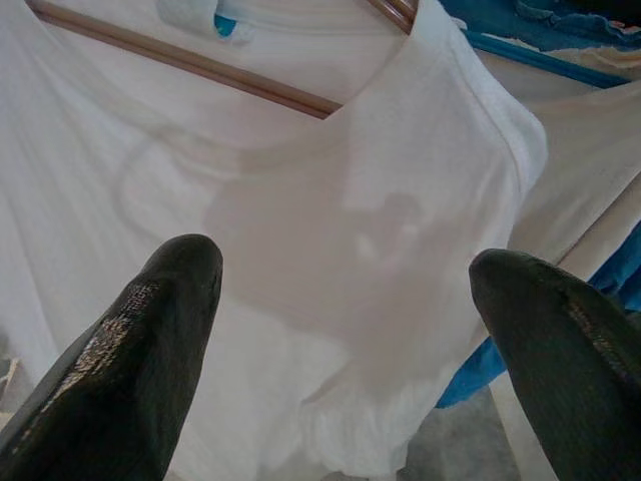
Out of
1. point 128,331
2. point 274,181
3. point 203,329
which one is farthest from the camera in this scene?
point 274,181

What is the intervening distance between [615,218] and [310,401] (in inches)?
12.23

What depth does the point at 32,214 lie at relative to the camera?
28.9 centimetres

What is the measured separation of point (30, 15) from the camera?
19.9 centimetres

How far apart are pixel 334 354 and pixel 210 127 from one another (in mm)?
198

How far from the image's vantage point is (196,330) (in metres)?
0.08

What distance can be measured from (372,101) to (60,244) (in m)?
0.26

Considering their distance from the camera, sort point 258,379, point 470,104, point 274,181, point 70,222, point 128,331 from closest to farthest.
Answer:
1. point 128,331
2. point 470,104
3. point 274,181
4. point 70,222
5. point 258,379

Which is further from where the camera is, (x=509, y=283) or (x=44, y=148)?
(x=44, y=148)

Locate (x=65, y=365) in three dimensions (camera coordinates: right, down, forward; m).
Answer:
(-0.038, 0.018, 0.059)

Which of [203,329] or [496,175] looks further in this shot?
[496,175]

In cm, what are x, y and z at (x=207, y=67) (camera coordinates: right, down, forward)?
(-5.7, -8.3, 19.4)

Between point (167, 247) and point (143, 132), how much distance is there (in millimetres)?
162

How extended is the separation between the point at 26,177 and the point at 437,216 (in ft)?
0.88

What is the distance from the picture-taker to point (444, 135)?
0.18 meters

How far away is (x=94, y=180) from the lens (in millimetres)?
257

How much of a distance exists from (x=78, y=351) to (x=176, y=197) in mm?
201

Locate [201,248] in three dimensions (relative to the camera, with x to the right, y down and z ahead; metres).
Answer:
(-0.029, 0.002, 0.095)

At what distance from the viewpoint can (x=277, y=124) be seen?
20.2cm

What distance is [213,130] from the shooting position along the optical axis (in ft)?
0.70

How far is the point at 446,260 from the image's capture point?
0.23 m

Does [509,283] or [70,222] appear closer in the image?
[509,283]

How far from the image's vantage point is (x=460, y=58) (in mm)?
161
